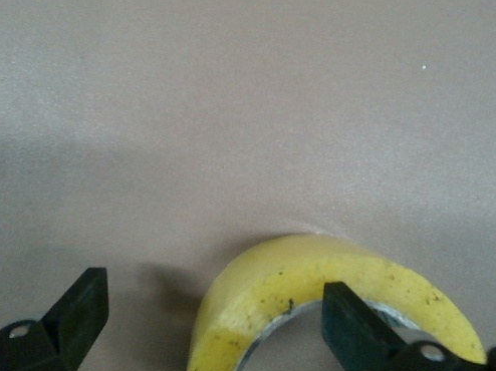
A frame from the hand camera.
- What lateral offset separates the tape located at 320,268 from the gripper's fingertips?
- 1.5 in right
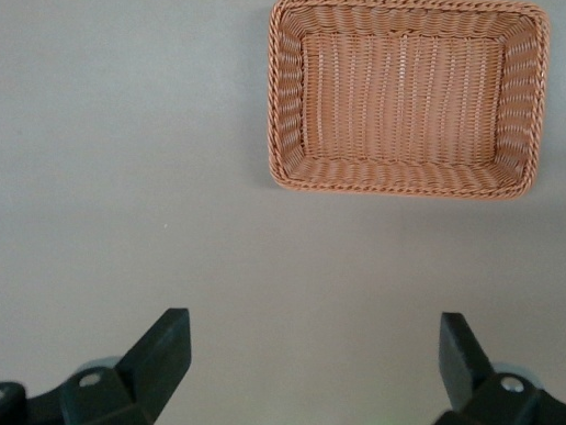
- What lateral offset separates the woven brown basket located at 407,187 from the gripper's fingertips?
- 3.7 in right
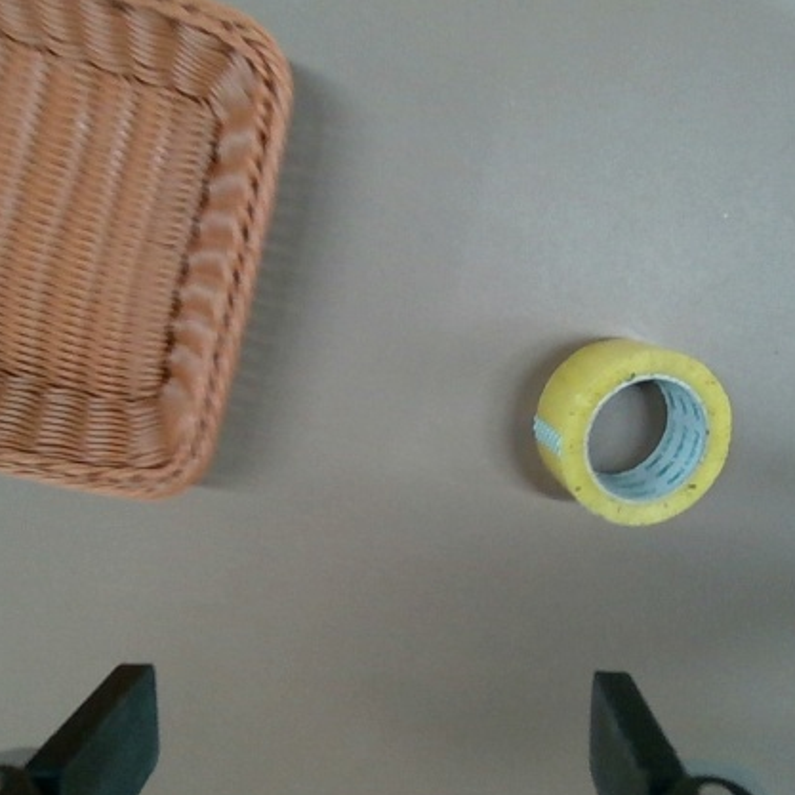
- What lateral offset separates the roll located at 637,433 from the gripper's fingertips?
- 6.1 in right
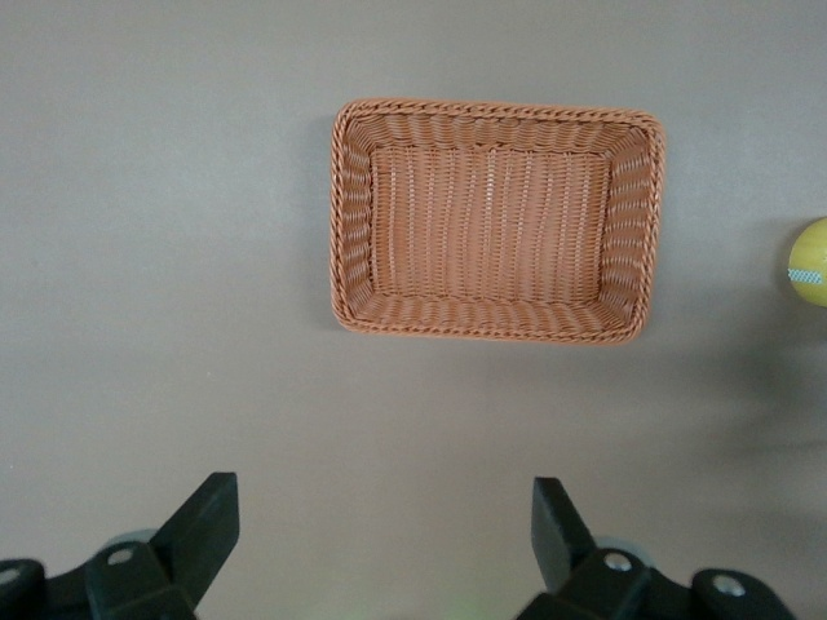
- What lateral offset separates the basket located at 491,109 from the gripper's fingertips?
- 3.3 in right
